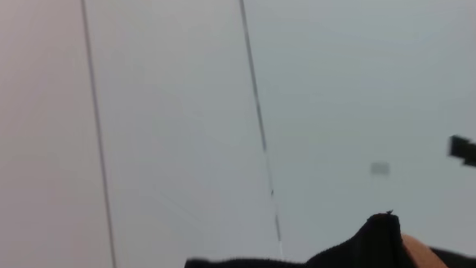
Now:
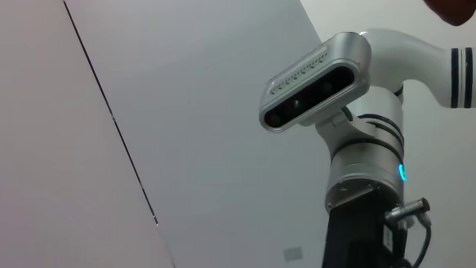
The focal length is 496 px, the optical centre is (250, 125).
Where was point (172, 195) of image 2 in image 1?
[278, 88]
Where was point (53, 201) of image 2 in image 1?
[174, 61]
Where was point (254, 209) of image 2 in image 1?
[352, 118]
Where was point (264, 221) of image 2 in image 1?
[359, 132]
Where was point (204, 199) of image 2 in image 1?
[307, 98]
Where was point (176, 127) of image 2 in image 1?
[297, 24]
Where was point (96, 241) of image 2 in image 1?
[203, 107]
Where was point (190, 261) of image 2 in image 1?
[281, 151]
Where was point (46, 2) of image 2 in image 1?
out of view
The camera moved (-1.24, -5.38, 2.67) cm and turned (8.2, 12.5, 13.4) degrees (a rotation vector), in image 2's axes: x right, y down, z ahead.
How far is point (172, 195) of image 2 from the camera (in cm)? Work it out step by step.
Same point in image 1: (278, 88)
Lens distortion: small
Without the rotation = (278, 88) rotated by (-8.2, -12.5, -13.4) degrees = (169, 166)
Shift in y = 166 - 195 = -29 px
Pixels from centre = 166 - 125 = 41 px
Depth = (focal length × move down - pixels from centre × move ahead) / shift = (496 × (-5.38) - 41 × 2.67) / (-29) = (-2668.48 - 109.47) / (-29) = -2777.95 / (-29) = 95.8 cm
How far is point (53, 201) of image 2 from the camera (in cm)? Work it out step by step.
Same point in image 1: (174, 61)
Lens distortion: small
Without the rotation = (174, 61) rotated by (-8.2, -12.5, -13.4) degrees = (54, 164)
Shift in y = 164 - 201 = -37 px
Pixels from centre = 164 - 125 = 39 px
Depth = (focal length × move down - pixels from centre × move ahead) / shift = (496 × (-5.38) - 39 × 2.67) / (-37) = (-2668.48 - 104.13) / (-37) = -2772.61 / (-37) = 74.9 cm
